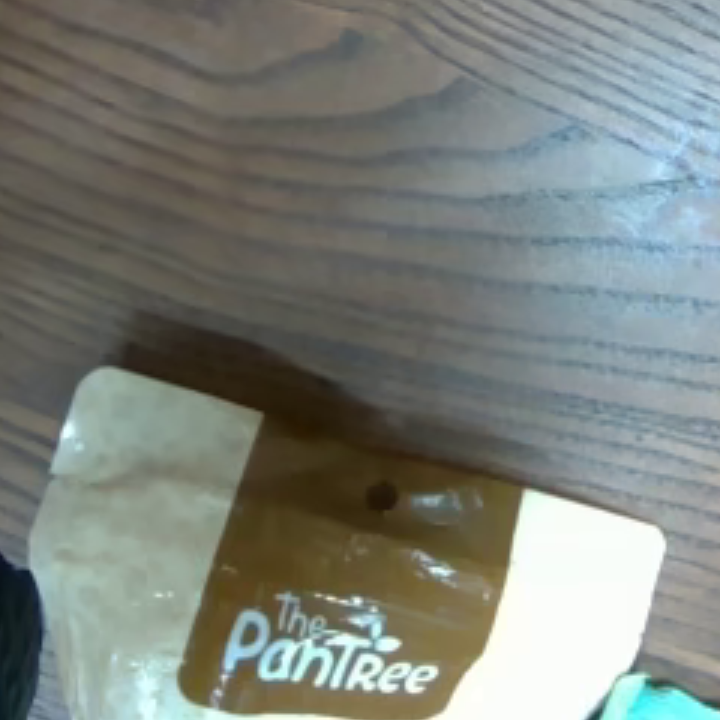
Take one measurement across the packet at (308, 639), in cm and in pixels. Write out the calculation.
True size ≈ 14.3 cm
Edges: (30, 559), (584, 719)
Size in the image = sqrt((584 - 30)^2 + (719 - 559)^2) = 577 px
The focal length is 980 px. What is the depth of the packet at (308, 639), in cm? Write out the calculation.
Depth = focal length * true size / size in the image = 980 * 14.3 / 577 = 24.3 cm
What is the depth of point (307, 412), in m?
0.255
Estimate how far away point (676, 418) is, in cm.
26.2
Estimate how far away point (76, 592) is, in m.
0.224
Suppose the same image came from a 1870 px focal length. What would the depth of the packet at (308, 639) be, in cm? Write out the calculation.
Depth = focal length * true size / size in the image = 1870 * 14.3 / 577 = 46.3 cm
